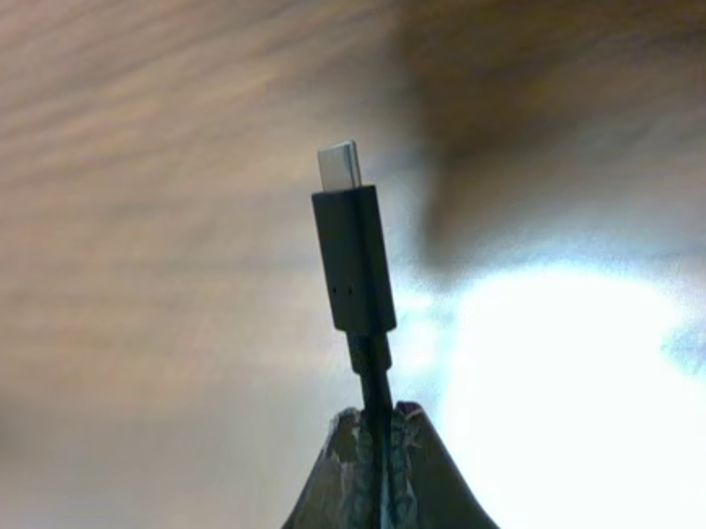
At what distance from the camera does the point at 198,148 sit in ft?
0.407

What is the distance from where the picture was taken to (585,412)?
4.75 inches

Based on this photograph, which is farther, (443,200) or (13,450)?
(13,450)

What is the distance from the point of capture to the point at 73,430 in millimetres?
192

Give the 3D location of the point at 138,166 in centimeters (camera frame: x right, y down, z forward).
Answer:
(-5.3, -2.5, 13.2)

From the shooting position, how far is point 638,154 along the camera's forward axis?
3.70 inches

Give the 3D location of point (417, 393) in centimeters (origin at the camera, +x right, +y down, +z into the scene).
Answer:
(1.7, 3.3, 13.4)

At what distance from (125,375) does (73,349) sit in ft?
0.065

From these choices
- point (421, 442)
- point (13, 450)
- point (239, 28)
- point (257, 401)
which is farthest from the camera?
point (13, 450)

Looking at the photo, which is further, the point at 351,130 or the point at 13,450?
the point at 13,450

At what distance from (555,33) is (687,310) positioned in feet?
0.198

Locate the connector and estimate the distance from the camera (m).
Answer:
(356, 260), 0.087 m

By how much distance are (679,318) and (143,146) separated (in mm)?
126

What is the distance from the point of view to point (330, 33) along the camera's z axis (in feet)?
0.337

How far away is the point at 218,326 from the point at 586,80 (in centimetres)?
10.8

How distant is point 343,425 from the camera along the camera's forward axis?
0.086 m

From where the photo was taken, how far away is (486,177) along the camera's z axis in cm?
10.5

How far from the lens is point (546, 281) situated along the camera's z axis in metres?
0.110
